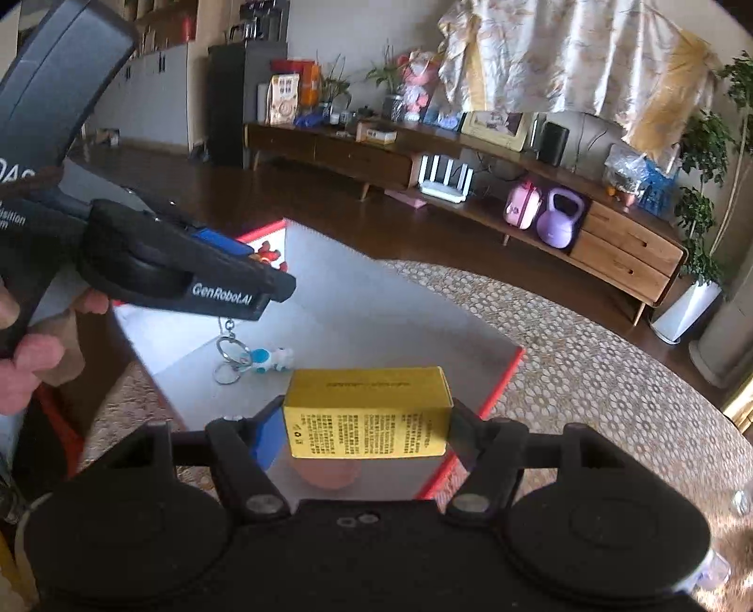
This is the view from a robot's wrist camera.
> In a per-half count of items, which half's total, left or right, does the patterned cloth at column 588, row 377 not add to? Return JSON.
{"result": "left"}
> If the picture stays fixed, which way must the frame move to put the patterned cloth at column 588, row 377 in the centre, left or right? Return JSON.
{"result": "right"}
